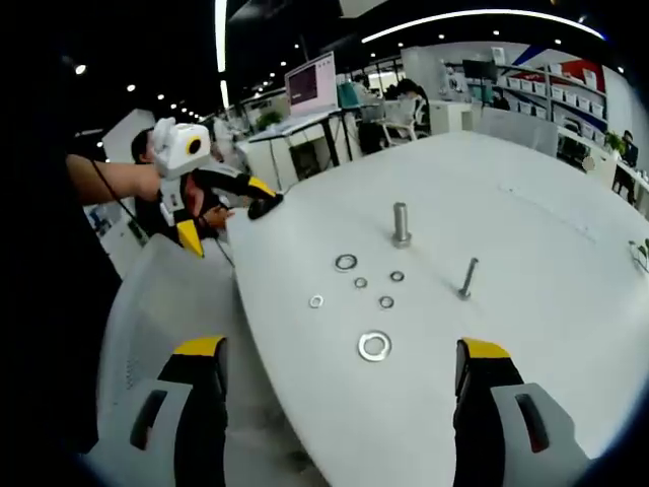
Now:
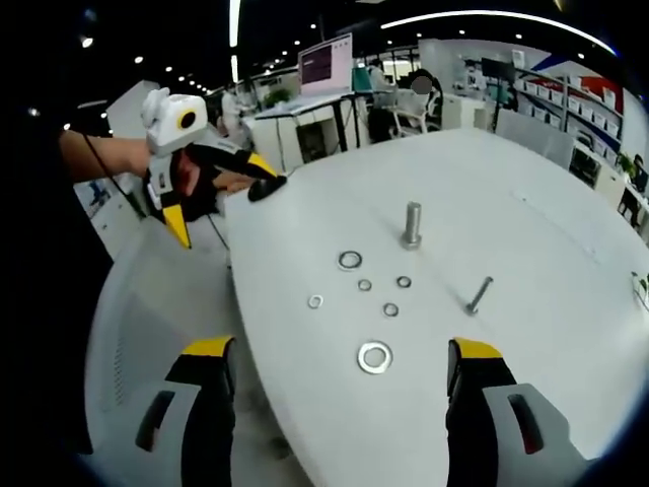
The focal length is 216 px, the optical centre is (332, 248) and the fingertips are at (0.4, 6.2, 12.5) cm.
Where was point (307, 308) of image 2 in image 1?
[309, 308]
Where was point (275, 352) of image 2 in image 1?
[280, 352]
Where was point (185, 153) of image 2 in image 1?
[191, 178]
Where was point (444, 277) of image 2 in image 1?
[435, 268]
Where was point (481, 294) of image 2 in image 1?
[469, 277]
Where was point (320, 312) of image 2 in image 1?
[321, 311]
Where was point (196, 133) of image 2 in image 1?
[202, 158]
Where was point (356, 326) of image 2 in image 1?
[355, 320]
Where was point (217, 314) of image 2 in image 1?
[225, 325]
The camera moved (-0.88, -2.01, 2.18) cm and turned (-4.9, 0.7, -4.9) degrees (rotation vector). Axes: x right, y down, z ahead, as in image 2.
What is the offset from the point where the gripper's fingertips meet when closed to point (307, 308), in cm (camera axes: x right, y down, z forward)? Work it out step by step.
Same point in image 1: (309, 308)
Lens distortion: small
Corrected for the turn = (309, 308) rotated by (4.9, -0.7, 4.9) degrees = (303, 286)
Parallax in y = 286 − 308 = -22 px
Pixels from centre = 286 − 248 = 38 px
Depth = (focal length × move down − pixels from centre × move ahead) / parallax = (216 × (-2.01) − 38 × 2.18) / (-22) = (-434.16 − 82.84) / (-22) = -517 / (-22) = 23.5 cm
Right of the camera ≈ -2.7 cm
Down from the camera ≈ 6.8 cm
Offset = (right, down, depth) − fingertips = (-2.7, 6.8, 23.5) − (0.4, 6.2, 12.5) = (-3.1, 0.6, 11.0) cm
Between the fingers? no
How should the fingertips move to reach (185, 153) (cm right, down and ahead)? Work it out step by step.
Same point in image 1: (191, 178)
Lens distortion: too large to triangulate
Depth ≈ 19.9 cm
Right of the camera ≈ -18.0 cm
Down from the camera ≈ -11.6 cm
Offset = (right, down, depth) − fingertips = (-18.0, -11.6, 19.9) − (0.4, 6.2, 12.5) = (-18.4, -17.8, 7.4) cm
Between the fingers? no
